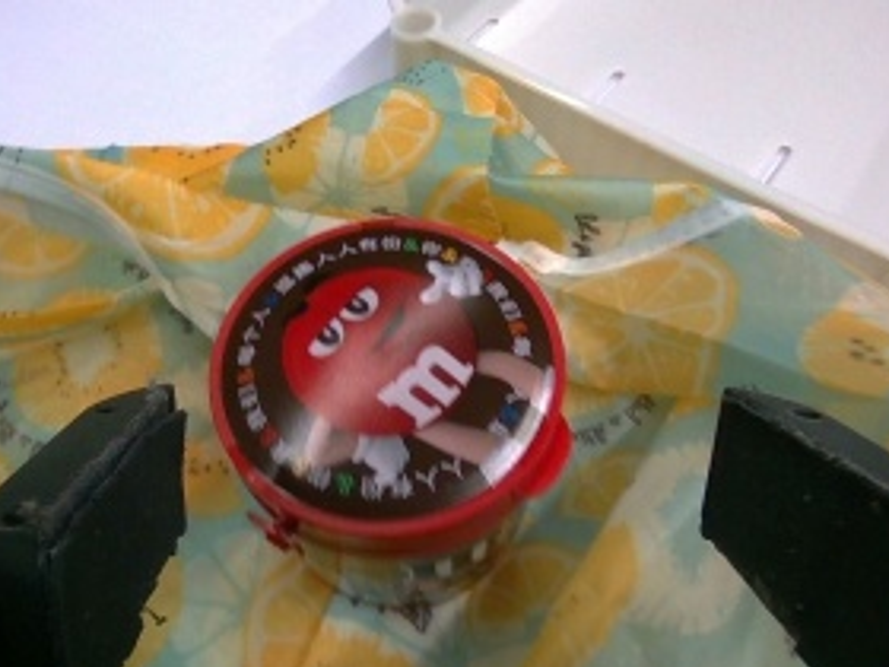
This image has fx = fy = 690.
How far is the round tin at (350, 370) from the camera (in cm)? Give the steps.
Actual size ≈ 6.4 cm
Edges: (243, 290), (522, 499)
Size in the image = √((522 - 243)² + (499 - 290)²) = 349 px
Depth = focal length × actual size / size in the image = 690 × 6.4 / 349 = 12.7 cm
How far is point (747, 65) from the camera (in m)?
0.248
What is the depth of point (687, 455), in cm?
14.2
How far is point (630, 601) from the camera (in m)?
0.126
